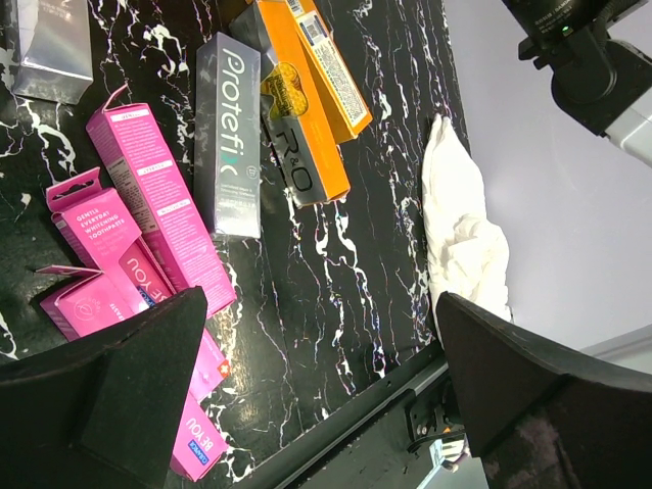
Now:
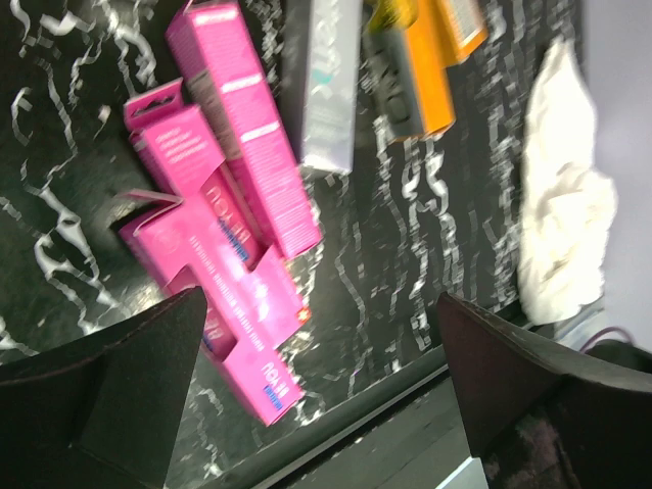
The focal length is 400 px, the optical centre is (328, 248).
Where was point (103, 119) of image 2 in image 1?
[24, 204]
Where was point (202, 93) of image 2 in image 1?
[120, 176]
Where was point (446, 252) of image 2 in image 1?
[363, 300]
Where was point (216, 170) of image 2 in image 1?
[134, 243]
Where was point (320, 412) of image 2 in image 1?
[251, 467]
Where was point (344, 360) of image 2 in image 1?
[272, 412]
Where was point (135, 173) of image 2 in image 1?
[55, 250]
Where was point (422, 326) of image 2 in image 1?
[346, 372]
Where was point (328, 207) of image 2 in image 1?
[244, 269]
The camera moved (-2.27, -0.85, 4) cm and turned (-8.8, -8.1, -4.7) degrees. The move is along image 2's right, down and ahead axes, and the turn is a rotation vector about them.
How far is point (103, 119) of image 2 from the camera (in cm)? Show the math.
Same point in image 1: (24, 204)
Lens distortion: small
Without the rotation = (24, 204) rotated by (8.8, 8.1, 4.7) degrees = (104, 126)
Disparity in y = 126 - 119 = 7 px, too small to triangulate
Depth by eye: about 22.9 cm
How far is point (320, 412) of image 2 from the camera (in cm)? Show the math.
Same point in image 1: (251, 467)
Lens distortion: small
Without the rotation = (251, 467) rotated by (8.8, 8.1, 4.7) degrees = (298, 386)
Disparity in y = 386 - 412 = -26 px
Pixels from centre = 386 - 248 = 138 px
Depth = (focal length * move down - pixels from centre * move ahead) / disparity = (400 * (-0.85) - 138 * 4) / (-26) = (-340 - 552) / (-26) = -892 / (-26) = 34.3 cm
